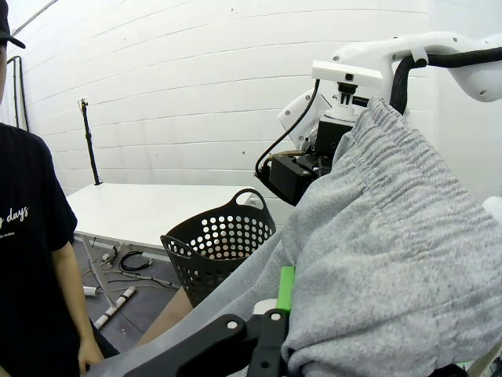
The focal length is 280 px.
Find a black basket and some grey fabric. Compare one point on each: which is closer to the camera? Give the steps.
Black basket: at (209, 243), depth ≈ 71.4 cm
Grey fabric: at (393, 249), depth ≈ 8.1 cm
Depths: 8.1 < 71.4
Closer: grey fabric
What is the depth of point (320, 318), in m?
0.078
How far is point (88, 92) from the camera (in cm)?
198.4
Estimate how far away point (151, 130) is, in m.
1.941
